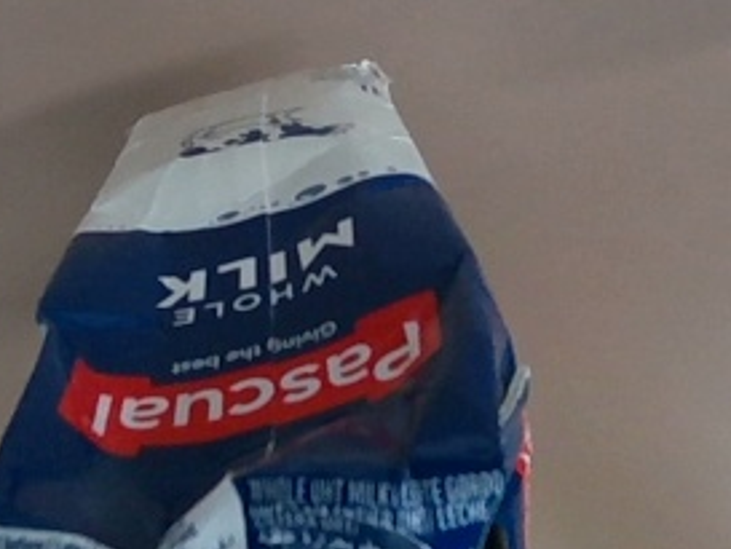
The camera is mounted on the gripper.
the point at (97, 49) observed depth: 450 mm
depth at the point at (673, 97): 484 mm
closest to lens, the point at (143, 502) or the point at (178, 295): The point at (143, 502)
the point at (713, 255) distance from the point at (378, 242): 383 mm
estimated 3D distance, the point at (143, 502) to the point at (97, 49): 350 mm
